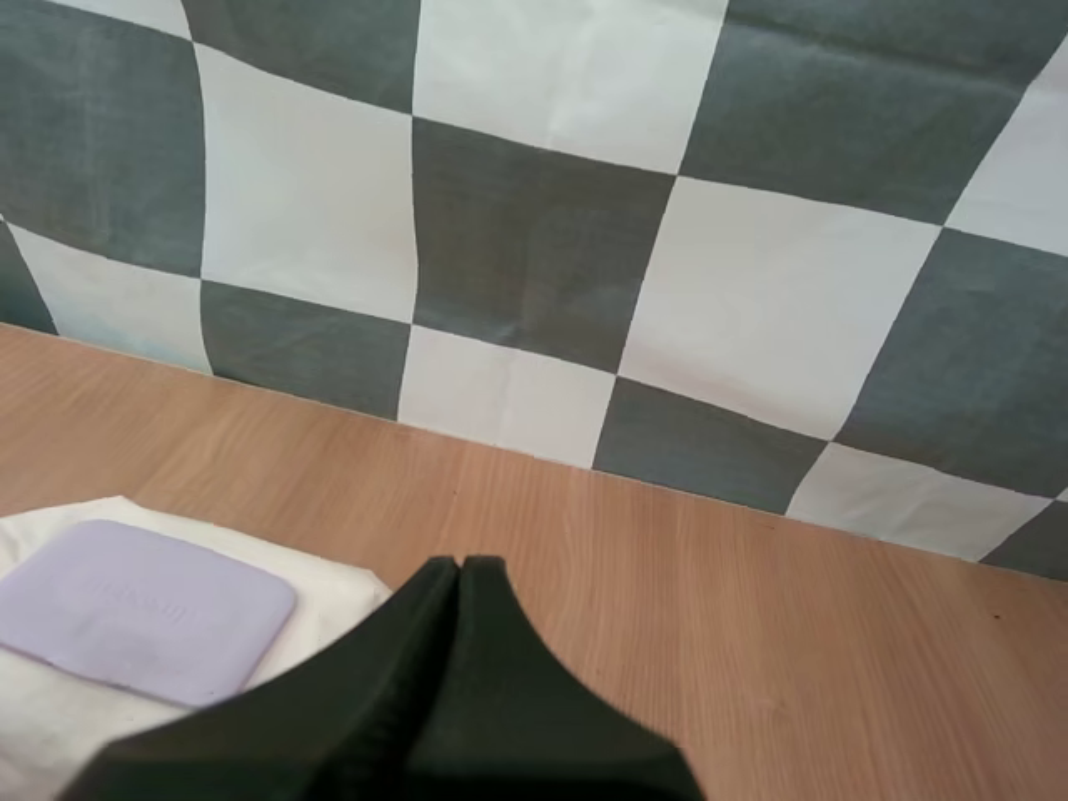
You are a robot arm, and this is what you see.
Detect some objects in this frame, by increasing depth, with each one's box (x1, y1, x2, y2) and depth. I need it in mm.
1. white cloth: [0, 497, 389, 801]; 232 mm
2. purple soap bar: [0, 521, 295, 706]; 260 mm
3. checkered fabric: [0, 0, 1068, 579]; 389 mm

